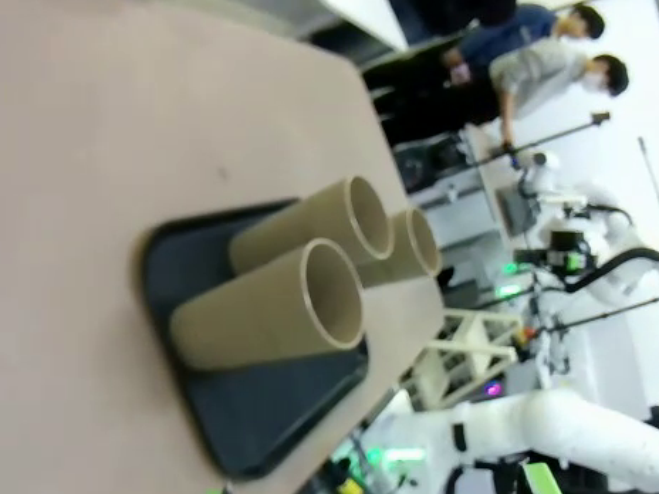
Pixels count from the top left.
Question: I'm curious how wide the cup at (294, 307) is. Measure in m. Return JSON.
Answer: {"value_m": 0.073}

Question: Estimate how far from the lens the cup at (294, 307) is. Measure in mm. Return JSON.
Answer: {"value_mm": 367}

